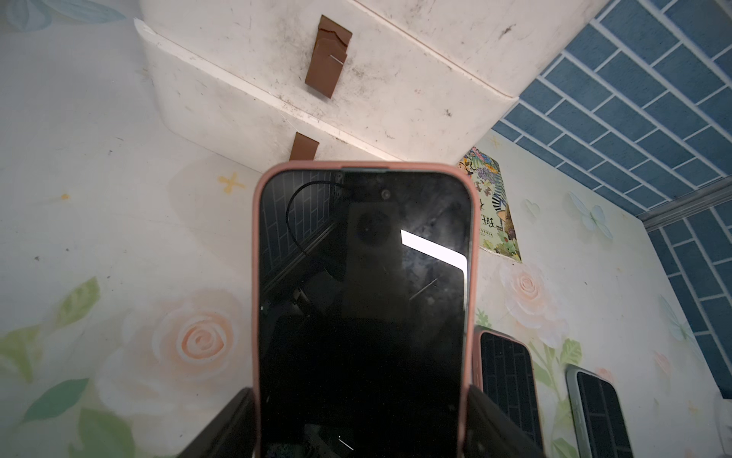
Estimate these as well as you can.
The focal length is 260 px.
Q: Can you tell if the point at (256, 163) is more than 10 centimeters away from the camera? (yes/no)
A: Yes.
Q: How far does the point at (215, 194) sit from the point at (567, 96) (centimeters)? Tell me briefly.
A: roughly 59.0 centimeters
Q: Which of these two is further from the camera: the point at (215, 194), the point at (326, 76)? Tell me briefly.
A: The point at (215, 194) is more distant.
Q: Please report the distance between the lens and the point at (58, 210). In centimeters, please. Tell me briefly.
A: It's roughly 17.9 centimeters from the lens.
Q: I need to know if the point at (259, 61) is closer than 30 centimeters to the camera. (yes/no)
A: Yes.
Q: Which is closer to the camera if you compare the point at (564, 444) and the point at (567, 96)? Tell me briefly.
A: I'd say the point at (564, 444).
